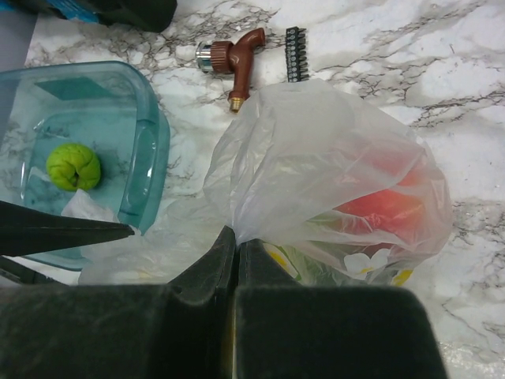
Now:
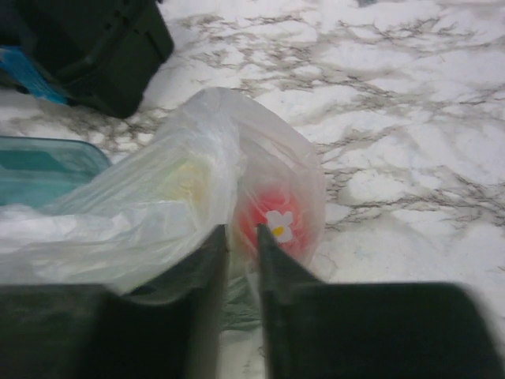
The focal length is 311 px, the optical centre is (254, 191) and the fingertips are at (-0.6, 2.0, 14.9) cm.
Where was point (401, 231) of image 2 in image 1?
[489, 134]
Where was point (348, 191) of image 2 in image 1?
[420, 89]
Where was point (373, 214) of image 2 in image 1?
[452, 115]
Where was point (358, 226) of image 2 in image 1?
[431, 131]
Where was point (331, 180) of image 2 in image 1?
[398, 77]
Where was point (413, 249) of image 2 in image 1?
[504, 156]
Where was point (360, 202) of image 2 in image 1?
[436, 101]
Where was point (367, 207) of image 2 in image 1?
[444, 107]
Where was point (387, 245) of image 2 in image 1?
[469, 152]
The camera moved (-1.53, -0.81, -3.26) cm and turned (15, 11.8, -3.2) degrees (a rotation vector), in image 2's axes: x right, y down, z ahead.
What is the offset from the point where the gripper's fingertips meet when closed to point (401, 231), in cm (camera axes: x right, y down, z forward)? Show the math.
Same point in image 1: (489, 134)
Lens distortion: small
With the camera's turn undone = (489, 134) rotated by (-15, -11.8, 3.2) degrees = (400, 228)
Shift in y = 228 - 231 = -3 px, too small to triangulate
Estimated depth ~ 35.2 cm
Right of the camera = (x - centre x) * depth / focal length = (401 - 254) * 35.2 / 311 = 16.6 cm
Down from the camera = (y - centre y) * depth / focal length = (231 - 191) * 35.2 / 311 = 4.5 cm
From the fingertips = (right, down, depth) - fingertips = (16.6, 4.5, 35.2) - (-0.6, 2.0, 14.9) = (17.2, 2.5, 20.3) cm
Is that point where the fingertips would close? no
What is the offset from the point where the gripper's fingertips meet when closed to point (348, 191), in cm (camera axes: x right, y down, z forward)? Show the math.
Same point in image 1: (420, 89)
Lens distortion: small
With the camera's turn undone = (420, 89) rotated by (-15, -11.8, 3.2) degrees = (342, 185)
Shift in x = 342 - 348 = -6 px, too small to triangulate
Estimated depth ~ 38.4 cm
Right of the camera = (x - centre x) * depth / focal length = (348 - 254) * 38.4 / 311 = 11.6 cm
Down from the camera = (y - centre y) * depth / focal length = (191 - 191) * 38.4 / 311 = 0.0 cm
From the fingertips = (right, down, depth) - fingertips = (11.6, 0.0, 38.4) - (-0.6, 2.0, 14.9) = (12.2, -2.0, 23.5) cm
Is that point where the fingertips would close? no
